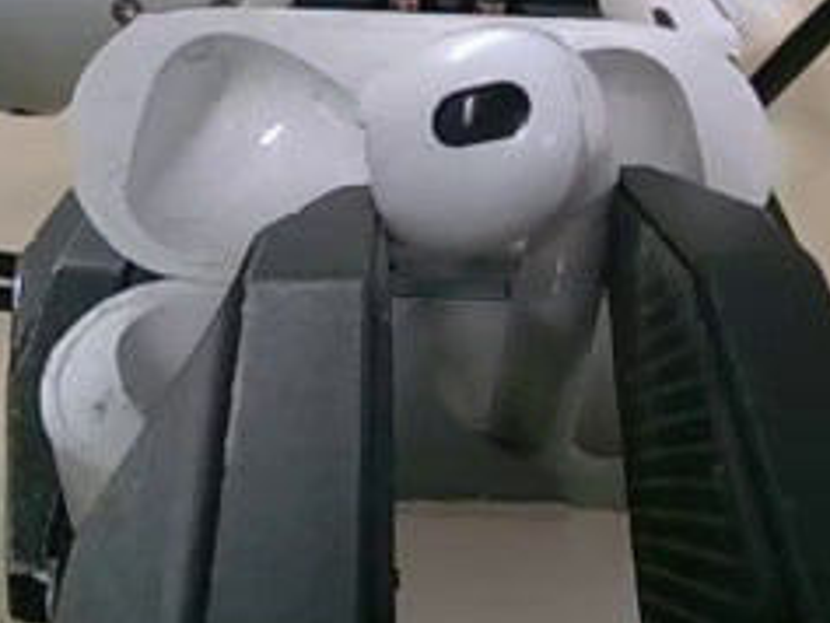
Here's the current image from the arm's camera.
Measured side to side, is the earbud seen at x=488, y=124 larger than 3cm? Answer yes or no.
No
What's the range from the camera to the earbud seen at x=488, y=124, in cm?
9.4cm
